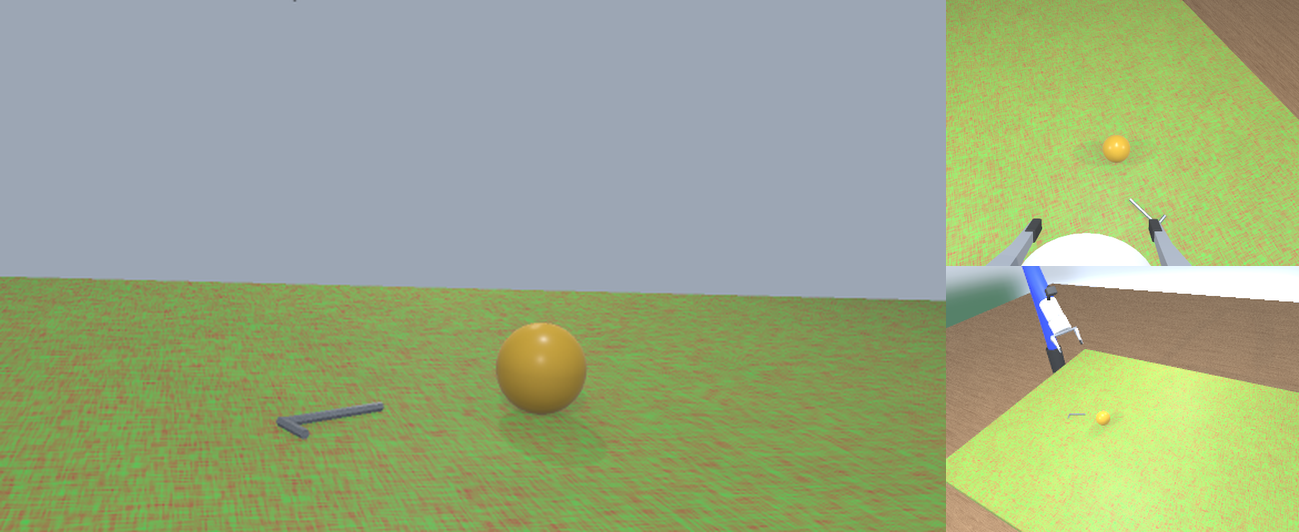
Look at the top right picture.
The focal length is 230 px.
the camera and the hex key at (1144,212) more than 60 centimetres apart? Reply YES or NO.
NO.

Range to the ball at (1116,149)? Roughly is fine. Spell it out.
Forty-four centimetres.

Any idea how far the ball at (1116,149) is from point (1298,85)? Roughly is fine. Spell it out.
Two hundred ten centimetres.

